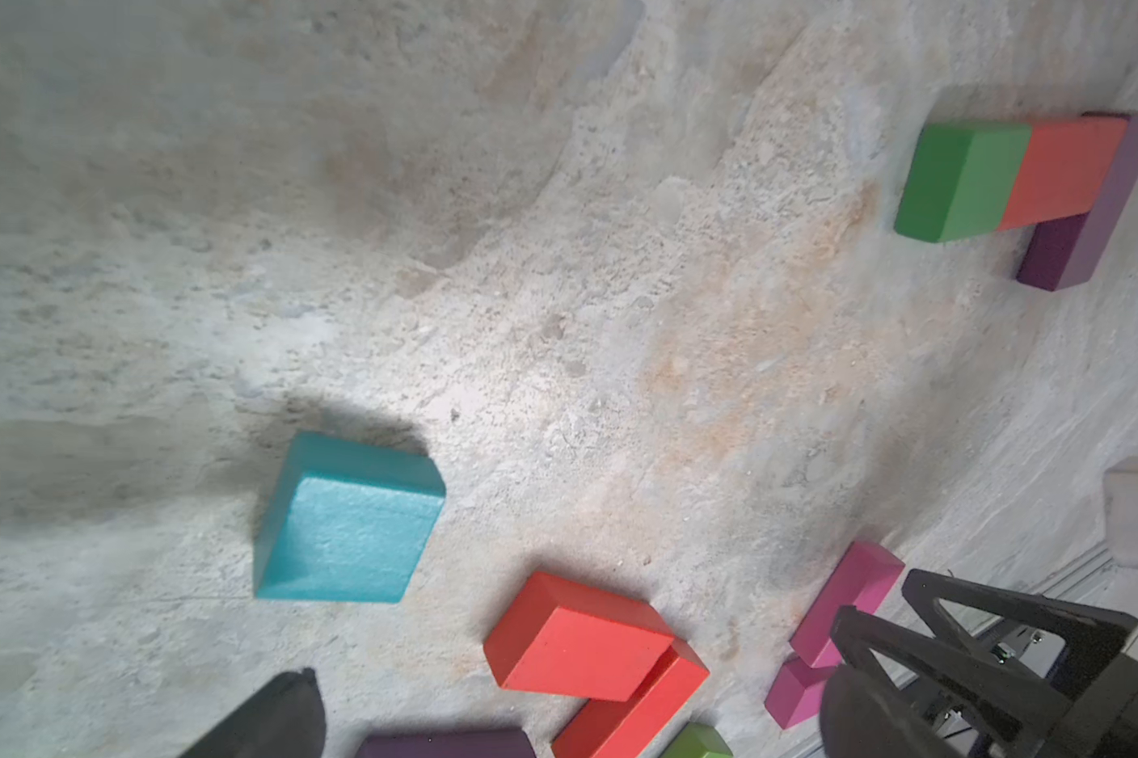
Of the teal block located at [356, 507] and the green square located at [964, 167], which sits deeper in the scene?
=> The green square
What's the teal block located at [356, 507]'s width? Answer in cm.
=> 3.1 cm
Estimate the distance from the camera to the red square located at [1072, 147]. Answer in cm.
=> 17.2 cm
